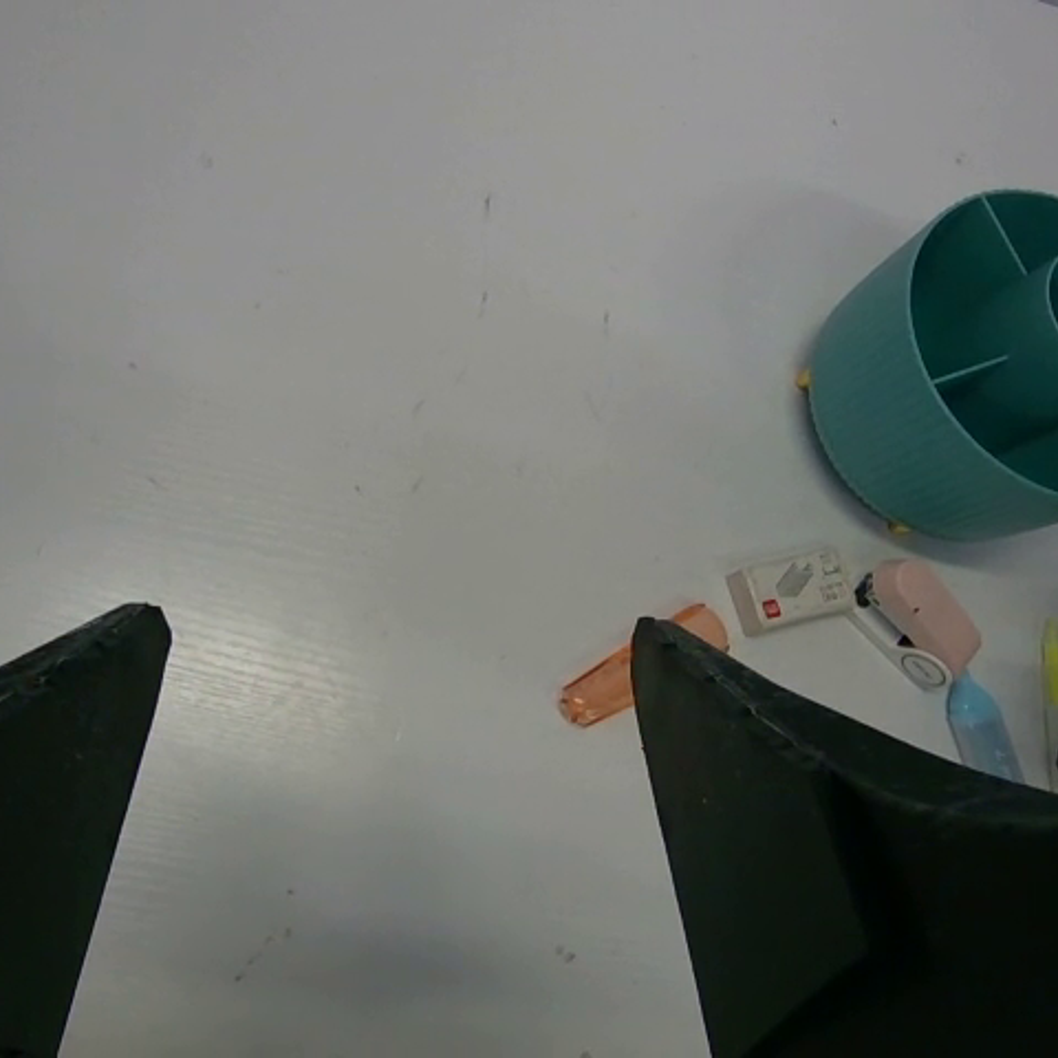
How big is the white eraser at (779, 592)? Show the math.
True size ~ 5.7 cm
Edges: (735, 604), (848, 576)
Apparent size = sqrt((848 - 735)**2 + (604 - 576)**2) = 116 px
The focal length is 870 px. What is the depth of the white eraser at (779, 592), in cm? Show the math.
Distance from the camera = focal length * true size / apparent size = 870 * 5.7 / 116 = 42.8 cm
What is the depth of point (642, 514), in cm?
41.6
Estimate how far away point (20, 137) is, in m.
0.411
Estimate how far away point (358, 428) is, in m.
0.403
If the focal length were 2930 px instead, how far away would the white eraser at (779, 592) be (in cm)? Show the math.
Distance from the camera = focal length * true size / apparent size = 2930 * 5.7 / 116 = 144.0 cm
